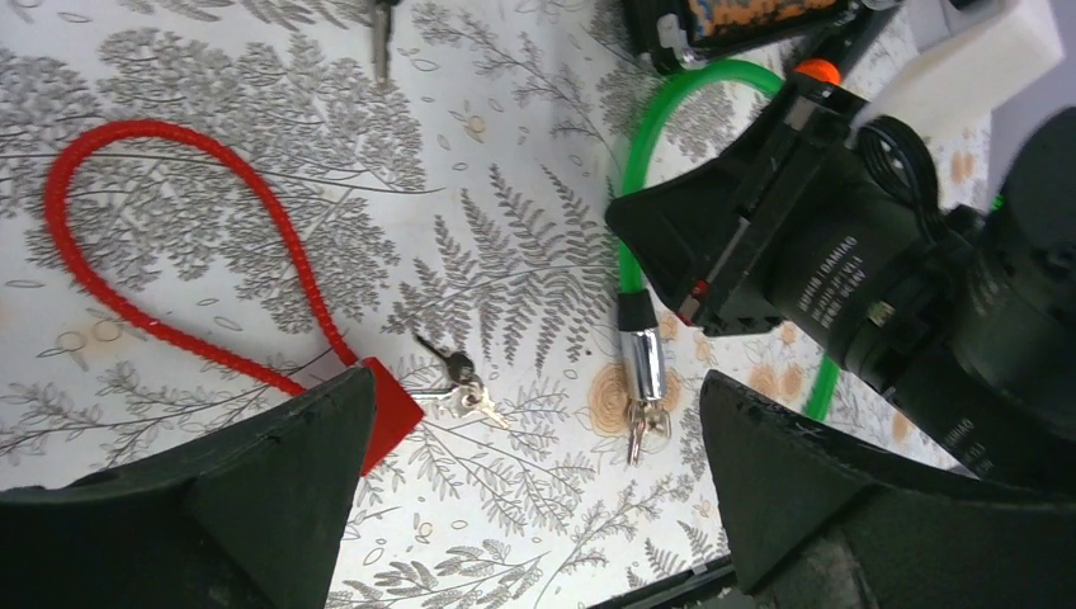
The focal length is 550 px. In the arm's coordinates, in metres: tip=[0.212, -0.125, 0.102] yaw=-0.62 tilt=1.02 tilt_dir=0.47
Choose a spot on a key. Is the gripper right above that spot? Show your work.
Key: pixel (382, 47)
Where the gripper would land: (397, 351)
Gap right in the image ≈ -0.008 m
Gap up in the image ≈ 0.121 m
Image right, in the arm's axes = (cos(yaw), sin(yaw)) = (cos(-0.62), sin(-0.62)) = (0.814, -0.581)
Image up, in the arm's axes = (-sin(yaw), cos(yaw)) = (0.581, 0.814)
Move = gap right × image right + gap up × image up = -0.008 × (0.814, -0.581) + 0.121 × (0.581, 0.814) = (0.064, 0.103) m
Target = tip + move = (0.212, -0.125) + (0.064, 0.103) = (0.276, -0.022) m
Distance to move = √(0.064² + 0.103²) = 0.121 m
Lined up (within 0.02 m)? 0.121 ≥ 0.02, so no
